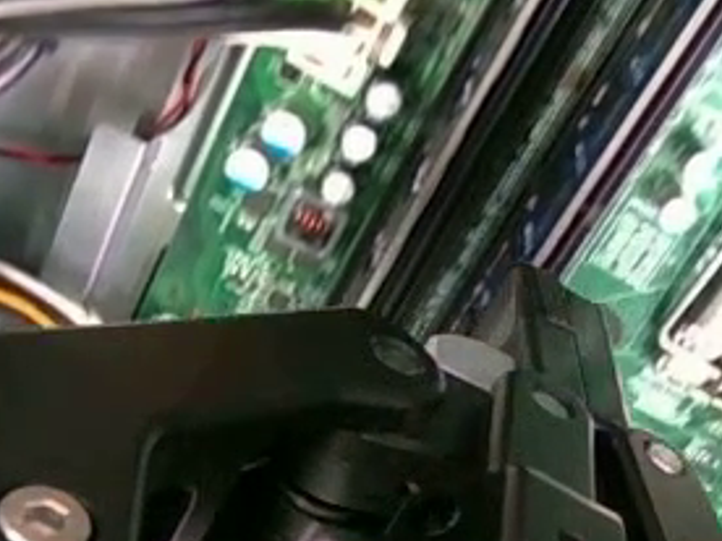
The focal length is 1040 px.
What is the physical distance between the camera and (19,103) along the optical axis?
0.218 m

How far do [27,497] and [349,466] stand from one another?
41 mm

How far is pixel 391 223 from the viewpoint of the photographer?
0.583 feet

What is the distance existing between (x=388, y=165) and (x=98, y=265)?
0.223 ft

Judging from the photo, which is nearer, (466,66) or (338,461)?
(338,461)

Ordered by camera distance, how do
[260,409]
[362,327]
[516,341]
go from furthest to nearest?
[516,341], [362,327], [260,409]

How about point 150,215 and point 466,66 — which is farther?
point 150,215

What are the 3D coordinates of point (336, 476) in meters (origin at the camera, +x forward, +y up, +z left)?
(0.110, -0.022, 0.003)

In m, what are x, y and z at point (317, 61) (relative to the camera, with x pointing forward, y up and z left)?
(0.164, 0.031, 0.006)

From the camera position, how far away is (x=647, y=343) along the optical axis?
202 millimetres

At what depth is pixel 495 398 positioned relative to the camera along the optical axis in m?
0.125

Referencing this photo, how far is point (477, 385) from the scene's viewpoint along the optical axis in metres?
0.133

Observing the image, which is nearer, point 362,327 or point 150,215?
point 362,327

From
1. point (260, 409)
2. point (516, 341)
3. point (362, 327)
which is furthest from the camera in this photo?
point (516, 341)

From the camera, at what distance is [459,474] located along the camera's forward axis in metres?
0.113

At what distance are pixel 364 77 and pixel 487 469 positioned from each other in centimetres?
7.9

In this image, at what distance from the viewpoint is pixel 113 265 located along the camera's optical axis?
8.62 inches

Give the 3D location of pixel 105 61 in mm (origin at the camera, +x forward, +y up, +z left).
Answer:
(211, 39, 48)

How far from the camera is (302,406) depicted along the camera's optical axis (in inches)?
4.12

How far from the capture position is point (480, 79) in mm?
171

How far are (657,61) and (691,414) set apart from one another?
0.077 m

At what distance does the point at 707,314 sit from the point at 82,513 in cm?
14.6

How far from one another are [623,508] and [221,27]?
82mm
